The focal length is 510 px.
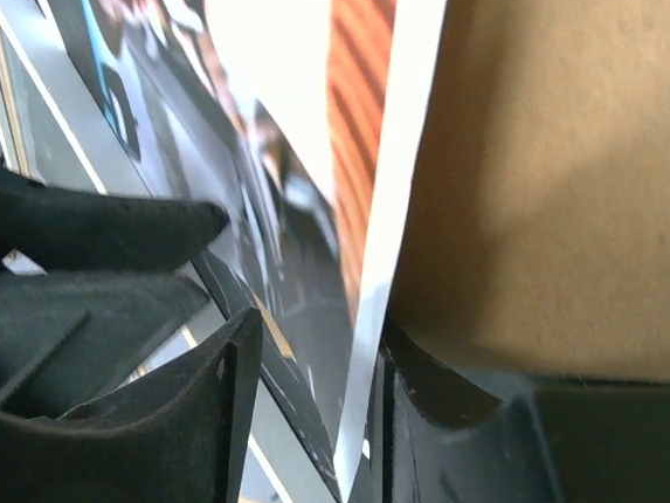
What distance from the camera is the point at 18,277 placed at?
14.6cm

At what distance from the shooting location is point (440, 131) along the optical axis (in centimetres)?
10.5

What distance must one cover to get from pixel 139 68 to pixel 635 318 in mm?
200

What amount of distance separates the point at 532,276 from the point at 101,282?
0.385 feet

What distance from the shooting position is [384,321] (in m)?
0.129

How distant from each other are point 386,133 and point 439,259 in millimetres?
32

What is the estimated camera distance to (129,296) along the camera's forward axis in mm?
151

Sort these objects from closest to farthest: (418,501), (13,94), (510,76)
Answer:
(418,501) < (510,76) < (13,94)

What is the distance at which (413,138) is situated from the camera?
0.354 ft

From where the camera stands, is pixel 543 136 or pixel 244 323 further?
pixel 244 323

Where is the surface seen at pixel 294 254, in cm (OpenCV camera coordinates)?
(-1.4, 0.1, 17.4)

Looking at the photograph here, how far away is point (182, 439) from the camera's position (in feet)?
0.239

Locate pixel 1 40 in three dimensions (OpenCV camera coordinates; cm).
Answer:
(-24.8, -15.7, 37.6)

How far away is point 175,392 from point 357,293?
76 mm

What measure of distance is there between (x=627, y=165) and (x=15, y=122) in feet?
1.759

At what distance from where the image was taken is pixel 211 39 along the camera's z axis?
0.156m

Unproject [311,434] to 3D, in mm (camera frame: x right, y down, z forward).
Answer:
(-12, 92, 254)

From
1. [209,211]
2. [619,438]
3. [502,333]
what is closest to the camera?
[619,438]

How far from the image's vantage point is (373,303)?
136 mm

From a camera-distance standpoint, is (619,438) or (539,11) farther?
(539,11)

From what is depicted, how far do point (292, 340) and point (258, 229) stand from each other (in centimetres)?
5.2

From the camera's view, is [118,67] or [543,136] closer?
[543,136]

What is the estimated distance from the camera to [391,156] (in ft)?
0.377
